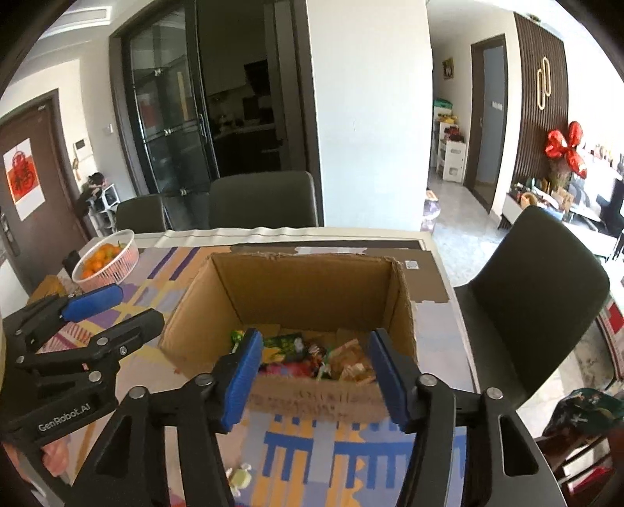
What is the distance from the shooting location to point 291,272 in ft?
0.95

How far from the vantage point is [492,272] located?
582mm

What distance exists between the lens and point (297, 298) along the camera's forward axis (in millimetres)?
318

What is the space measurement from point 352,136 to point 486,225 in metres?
1.80

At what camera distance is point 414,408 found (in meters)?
0.07

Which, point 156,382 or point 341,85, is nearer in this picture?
point 156,382

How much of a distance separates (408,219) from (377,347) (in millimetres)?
1405

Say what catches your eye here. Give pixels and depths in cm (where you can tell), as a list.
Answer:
- green-wrapped lollipop (236, 336)
- open cardboard box (312, 288): 30.1 cm

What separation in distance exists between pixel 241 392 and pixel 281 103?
160.1 cm

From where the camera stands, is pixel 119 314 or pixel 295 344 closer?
pixel 295 344

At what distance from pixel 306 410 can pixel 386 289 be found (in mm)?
169

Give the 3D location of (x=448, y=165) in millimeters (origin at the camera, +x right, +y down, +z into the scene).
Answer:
(1864, -1453, 2784)

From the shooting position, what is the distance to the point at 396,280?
0.25 metres

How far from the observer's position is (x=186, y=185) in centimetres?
160.5

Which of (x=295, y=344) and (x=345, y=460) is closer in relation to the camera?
(x=345, y=460)

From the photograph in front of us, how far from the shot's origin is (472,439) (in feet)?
0.18

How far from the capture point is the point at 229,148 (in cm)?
305.2

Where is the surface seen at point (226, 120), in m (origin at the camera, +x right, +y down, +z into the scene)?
(-1.375, -2.290, 3.031)
